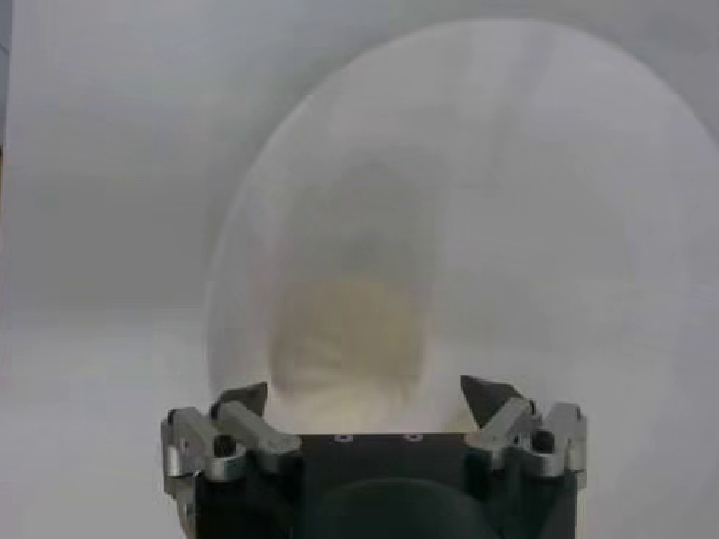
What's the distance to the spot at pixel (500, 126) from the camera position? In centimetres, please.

26.0 cm, roughly.

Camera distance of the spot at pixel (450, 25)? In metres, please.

That's 0.248 m.

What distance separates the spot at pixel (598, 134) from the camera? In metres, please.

0.269 m, roughly.

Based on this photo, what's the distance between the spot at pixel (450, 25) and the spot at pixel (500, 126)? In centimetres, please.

It's about 5.7 cm.

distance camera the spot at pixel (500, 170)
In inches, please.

The spot at pixel (500, 170) sits about 10.4 in away.

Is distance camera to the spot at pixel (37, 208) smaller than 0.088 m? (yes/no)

No

